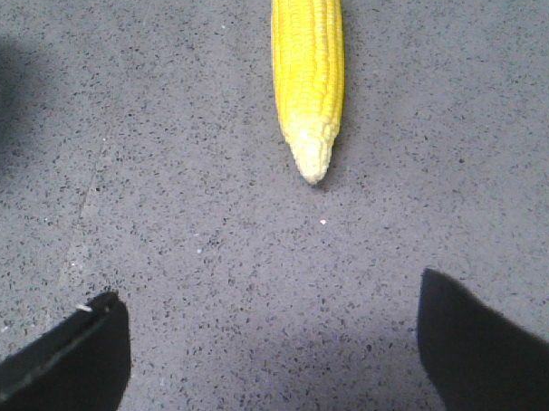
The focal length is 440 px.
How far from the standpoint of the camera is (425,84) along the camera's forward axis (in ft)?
1.076

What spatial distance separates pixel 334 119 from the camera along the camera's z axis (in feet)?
0.890

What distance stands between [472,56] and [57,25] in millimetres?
323

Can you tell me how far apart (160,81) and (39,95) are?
85mm

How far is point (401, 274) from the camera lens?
10.15 inches

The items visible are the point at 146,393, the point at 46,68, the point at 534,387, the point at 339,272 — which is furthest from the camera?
the point at 46,68

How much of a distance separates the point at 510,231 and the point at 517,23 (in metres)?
0.191

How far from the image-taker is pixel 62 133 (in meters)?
0.301

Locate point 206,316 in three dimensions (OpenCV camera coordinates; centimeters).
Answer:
(-3.7, 6.1, 24.4)

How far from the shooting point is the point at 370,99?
0.320 metres

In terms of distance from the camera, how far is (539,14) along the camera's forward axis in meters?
0.368

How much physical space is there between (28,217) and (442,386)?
9.92 inches

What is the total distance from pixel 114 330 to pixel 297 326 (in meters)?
0.150

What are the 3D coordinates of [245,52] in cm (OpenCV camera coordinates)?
(-2.2, -11.8, 34.1)

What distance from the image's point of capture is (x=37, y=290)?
9.83 inches

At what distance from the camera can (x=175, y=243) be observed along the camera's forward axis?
264 millimetres

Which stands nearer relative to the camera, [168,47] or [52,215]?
[52,215]

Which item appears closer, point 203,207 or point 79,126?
point 203,207

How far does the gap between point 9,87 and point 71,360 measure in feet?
0.983

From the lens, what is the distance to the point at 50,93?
1.040ft

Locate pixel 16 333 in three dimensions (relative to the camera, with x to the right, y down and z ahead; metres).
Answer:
(-0.137, 0.068, 0.238)

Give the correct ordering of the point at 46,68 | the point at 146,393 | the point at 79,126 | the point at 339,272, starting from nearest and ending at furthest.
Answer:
the point at 146,393 < the point at 339,272 < the point at 79,126 < the point at 46,68

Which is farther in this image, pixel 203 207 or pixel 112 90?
pixel 112 90
